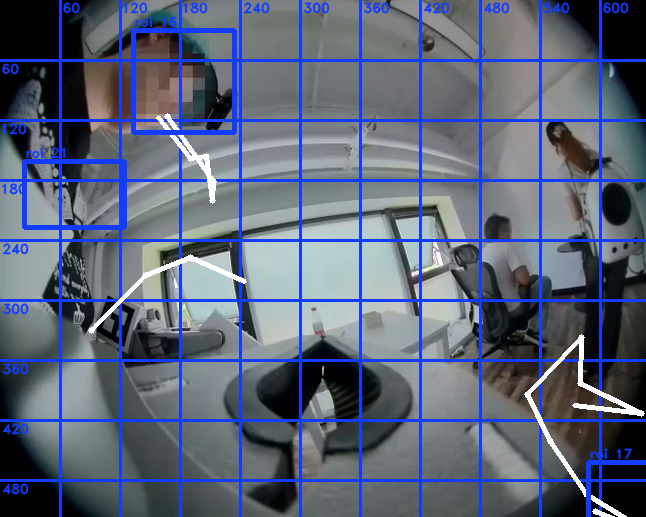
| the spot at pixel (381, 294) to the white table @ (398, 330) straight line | 86 cm |
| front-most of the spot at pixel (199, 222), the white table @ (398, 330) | the white table @ (398, 330) |
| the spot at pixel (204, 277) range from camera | 133 cm |
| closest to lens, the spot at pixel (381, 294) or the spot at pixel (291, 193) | the spot at pixel (291, 193) |
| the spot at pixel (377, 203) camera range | 148 cm |
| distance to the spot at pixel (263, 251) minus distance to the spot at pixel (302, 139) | 64 cm |
